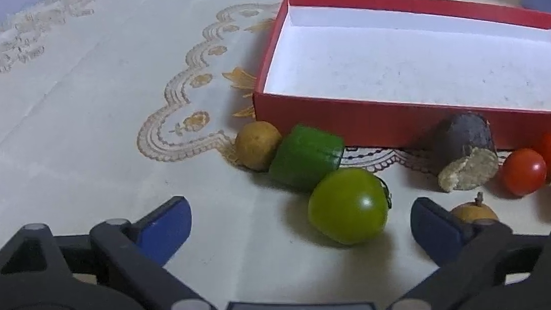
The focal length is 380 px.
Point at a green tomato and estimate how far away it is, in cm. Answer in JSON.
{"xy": [350, 204], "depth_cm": 15.1}
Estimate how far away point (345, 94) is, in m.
0.266
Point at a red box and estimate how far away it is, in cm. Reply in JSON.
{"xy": [366, 69], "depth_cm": 29.5}
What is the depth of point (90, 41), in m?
0.361
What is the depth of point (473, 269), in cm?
7.1
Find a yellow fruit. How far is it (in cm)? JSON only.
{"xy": [257, 142], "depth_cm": 19.3}
